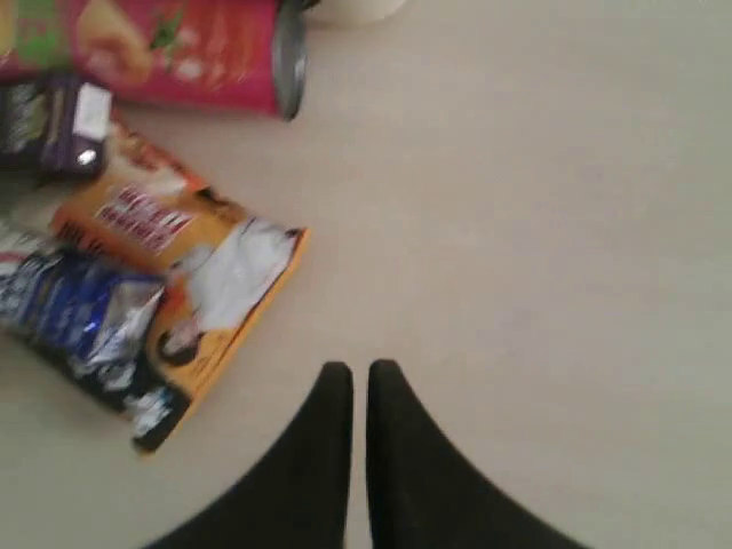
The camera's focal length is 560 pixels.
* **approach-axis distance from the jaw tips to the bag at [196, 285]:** 16.5 centimeters
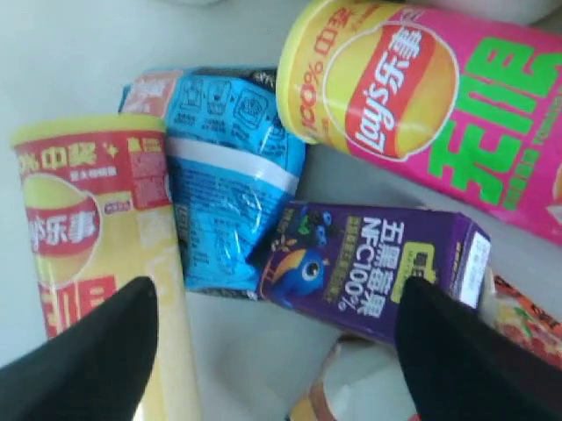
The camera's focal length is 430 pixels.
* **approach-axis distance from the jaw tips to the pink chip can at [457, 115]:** 3.5 centimeters
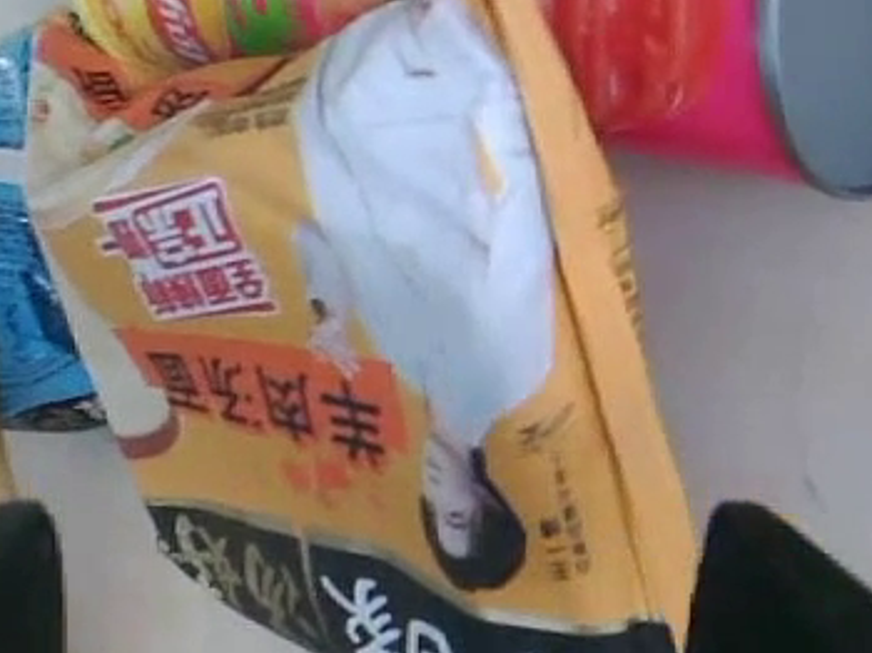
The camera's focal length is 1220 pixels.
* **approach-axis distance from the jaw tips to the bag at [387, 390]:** 7.5 centimeters
